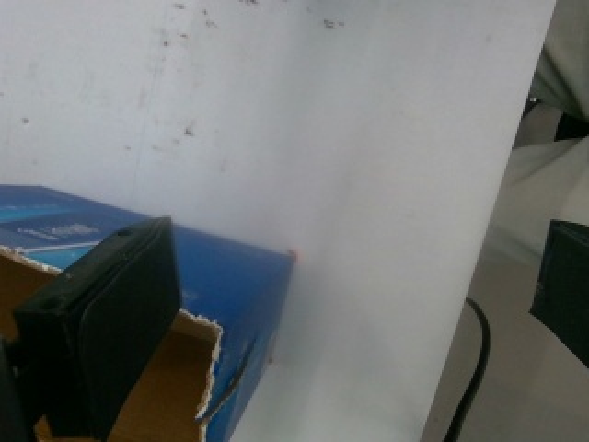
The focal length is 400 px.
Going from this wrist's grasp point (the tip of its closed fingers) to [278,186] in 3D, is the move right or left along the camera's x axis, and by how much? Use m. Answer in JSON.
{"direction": "left", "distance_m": 0.029}

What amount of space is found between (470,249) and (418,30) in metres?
0.18

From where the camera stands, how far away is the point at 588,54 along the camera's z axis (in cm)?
41.4

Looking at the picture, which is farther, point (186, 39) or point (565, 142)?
point (565, 142)

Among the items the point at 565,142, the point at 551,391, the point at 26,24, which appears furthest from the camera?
the point at 551,391

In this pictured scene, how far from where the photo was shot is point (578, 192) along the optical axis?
15.76 inches

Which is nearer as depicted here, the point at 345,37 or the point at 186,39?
the point at 345,37

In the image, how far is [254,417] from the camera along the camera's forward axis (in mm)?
356

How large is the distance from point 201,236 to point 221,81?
0.13m

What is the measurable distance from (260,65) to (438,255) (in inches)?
8.30

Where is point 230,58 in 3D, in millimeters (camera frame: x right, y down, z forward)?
(-52, -133, 330)

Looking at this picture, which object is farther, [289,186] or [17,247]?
[289,186]

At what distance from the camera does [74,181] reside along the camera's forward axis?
36.5 cm

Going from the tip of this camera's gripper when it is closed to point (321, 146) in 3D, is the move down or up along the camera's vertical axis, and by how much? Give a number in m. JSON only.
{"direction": "up", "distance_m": 0.068}

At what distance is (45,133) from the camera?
1.200ft

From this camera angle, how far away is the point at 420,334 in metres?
0.32

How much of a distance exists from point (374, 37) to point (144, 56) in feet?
0.63

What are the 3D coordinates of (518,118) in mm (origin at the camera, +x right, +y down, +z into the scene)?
(172, -78, 296)

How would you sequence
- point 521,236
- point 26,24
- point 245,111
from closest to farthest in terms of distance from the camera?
point 245,111 < point 26,24 < point 521,236

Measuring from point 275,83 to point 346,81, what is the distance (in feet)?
0.19

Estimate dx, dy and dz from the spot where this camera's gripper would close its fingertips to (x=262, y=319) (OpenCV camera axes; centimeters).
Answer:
(-3.6, 5.5, 14.4)

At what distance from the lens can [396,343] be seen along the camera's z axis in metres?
0.33

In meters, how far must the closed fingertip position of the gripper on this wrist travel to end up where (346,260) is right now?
0.22

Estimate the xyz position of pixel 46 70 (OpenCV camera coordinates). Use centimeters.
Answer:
(-21.6, -13.1, 36.0)

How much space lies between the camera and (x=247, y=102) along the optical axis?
33.1cm

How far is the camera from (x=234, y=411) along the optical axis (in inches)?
9.40

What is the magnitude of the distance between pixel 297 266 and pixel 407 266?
91 millimetres
